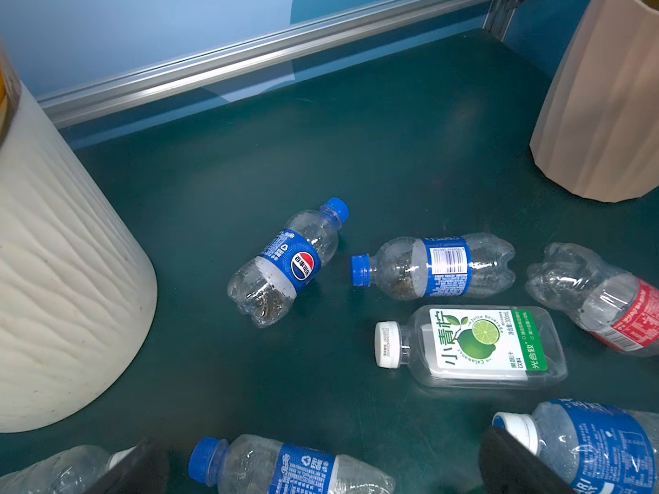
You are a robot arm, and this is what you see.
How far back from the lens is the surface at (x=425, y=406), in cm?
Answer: 28.3 cm
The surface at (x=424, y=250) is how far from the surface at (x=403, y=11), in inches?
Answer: 14.9 in
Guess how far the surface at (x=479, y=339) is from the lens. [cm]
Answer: 27.3 cm
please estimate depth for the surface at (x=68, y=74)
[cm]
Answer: 40.6 cm
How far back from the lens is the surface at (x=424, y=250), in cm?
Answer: 29.8 cm
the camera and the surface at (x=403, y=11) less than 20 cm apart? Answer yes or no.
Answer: no
